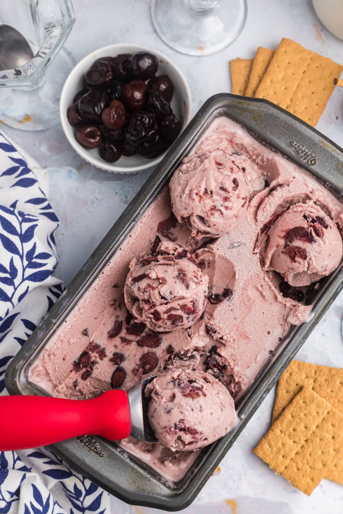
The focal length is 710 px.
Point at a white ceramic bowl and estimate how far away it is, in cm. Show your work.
Pixel: (77, 85)
Edges: (70, 143), (178, 67)
Apparent size = √((178 − 70)² + (143 − 67)²) = 132 px
Actual size ≈ 10.1 cm
Distance from the camera = focal length × actual size / apparent size = 710 × 10.1 / 132 = 54.3 cm
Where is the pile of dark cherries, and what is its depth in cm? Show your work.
Pixel: (124, 107)
Edges: (122, 54), (126, 154)
Apparent size = √((126 − 122)² + (154 − 54)²) = 100 px
Actual size ≈ 7.7 cm
Distance from the camera = focal length × actual size / apparent size = 710 × 7.7 / 100 = 54.7 cm
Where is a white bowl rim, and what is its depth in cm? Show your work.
Pixel: (67, 126)
Edges: (92, 165), (145, 46)
Apparent size = √((145 − 92)² + (165 − 46)²) = 130 px
Actual size ≈ 10.0 cm
Distance from the camera = focal length × actual size / apparent size = 710 × 10.0 / 130 = 54.6 cm
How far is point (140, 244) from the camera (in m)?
0.503
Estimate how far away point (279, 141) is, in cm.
50.2
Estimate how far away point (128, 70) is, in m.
0.548
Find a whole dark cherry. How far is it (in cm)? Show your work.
Pixel: (141, 128)
Edges: (130, 144), (152, 112)
Apparent size = √((152 − 130)² + (144 − 112)²) = 39 px
Actual size ≈ 2.9 cm
Distance from the camera = focal length × actual size / apparent size = 710 × 2.9 / 39 = 52.8 cm
